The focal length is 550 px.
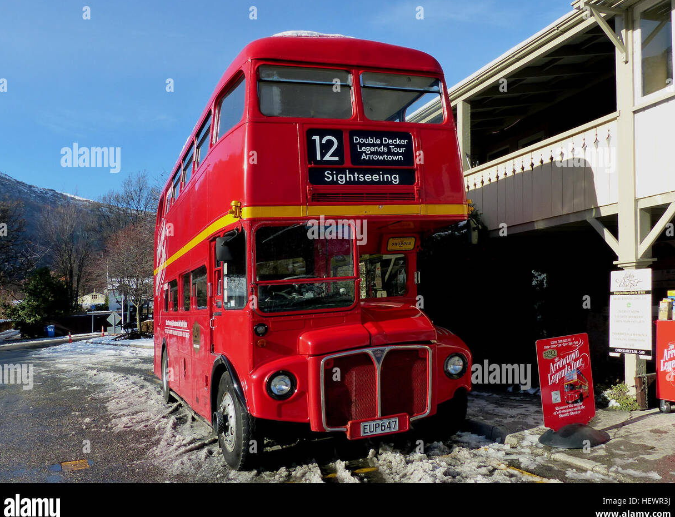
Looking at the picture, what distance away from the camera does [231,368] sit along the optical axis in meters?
5.74

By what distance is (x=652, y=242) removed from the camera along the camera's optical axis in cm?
802

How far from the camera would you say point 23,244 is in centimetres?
4886

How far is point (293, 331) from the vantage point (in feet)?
18.3

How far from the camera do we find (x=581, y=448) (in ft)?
19.3

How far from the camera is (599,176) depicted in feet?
29.6

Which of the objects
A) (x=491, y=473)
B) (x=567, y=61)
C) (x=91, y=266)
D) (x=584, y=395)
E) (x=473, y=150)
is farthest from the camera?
(x=91, y=266)

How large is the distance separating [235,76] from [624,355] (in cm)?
663

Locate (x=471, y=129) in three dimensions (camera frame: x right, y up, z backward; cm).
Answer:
(394, 380, -1627)

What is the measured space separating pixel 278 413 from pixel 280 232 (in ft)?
5.79

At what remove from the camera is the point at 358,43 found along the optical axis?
627cm

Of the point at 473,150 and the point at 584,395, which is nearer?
the point at 584,395

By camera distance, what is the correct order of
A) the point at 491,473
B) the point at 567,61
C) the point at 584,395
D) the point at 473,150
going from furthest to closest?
1. the point at 473,150
2. the point at 567,61
3. the point at 584,395
4. the point at 491,473

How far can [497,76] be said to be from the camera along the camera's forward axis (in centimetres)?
1180

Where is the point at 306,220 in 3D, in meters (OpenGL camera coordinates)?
(-0.32, 0.38, -5.64)

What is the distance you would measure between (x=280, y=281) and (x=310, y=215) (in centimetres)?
73

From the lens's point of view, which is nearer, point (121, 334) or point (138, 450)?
point (138, 450)

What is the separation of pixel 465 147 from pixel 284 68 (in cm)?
809

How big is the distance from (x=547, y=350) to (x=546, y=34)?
666 cm

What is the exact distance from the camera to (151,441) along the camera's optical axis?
744cm

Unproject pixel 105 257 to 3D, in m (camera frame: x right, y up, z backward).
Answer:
(-19.81, 0.08, -47.27)

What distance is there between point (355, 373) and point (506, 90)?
9678mm

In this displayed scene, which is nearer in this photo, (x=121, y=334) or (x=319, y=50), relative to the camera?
(x=319, y=50)
